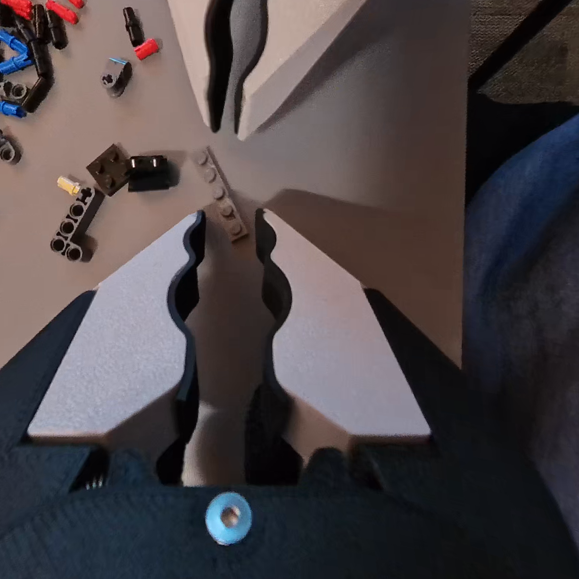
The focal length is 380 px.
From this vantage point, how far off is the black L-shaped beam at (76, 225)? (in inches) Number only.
5.5
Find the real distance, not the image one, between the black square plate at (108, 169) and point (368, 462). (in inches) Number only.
5.6
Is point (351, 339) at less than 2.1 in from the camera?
No.
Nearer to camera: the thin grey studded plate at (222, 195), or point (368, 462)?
point (368, 462)
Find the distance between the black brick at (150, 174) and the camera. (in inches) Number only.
5.4
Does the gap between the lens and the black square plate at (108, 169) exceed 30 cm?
No.
